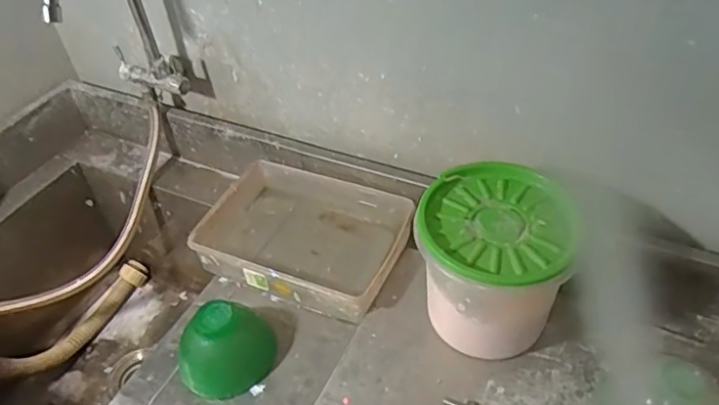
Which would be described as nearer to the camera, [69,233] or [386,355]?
[386,355]

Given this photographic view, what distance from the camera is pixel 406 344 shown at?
0.691 meters

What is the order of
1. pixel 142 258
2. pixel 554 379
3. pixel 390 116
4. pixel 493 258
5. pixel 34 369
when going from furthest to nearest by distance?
pixel 142 258 > pixel 34 369 > pixel 390 116 > pixel 554 379 > pixel 493 258

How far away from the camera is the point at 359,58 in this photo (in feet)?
2.419

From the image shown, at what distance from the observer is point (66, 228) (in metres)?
1.012

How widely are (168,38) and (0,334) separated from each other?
58.2 centimetres

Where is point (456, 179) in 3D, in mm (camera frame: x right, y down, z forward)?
(113, -27, 655)

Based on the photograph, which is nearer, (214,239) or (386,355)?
(386,355)

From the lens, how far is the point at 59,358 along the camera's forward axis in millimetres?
1019

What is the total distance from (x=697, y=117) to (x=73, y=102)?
975 millimetres

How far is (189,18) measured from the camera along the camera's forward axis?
829 millimetres

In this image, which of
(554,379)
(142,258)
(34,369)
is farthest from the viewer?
(142,258)

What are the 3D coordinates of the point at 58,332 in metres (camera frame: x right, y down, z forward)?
(-0.594, 0.255, 1.113)

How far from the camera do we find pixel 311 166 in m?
0.864

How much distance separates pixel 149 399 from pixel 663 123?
696 mm

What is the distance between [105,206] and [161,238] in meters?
0.135

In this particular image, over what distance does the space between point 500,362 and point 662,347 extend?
188mm

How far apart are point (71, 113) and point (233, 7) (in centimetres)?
43.1

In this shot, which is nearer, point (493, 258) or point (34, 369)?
point (493, 258)

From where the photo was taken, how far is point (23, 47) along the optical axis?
0.961m

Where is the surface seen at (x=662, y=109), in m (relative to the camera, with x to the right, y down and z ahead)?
(0.357, -0.110, 0.664)

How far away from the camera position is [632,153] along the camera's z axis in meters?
0.694

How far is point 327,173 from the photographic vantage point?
85.9cm
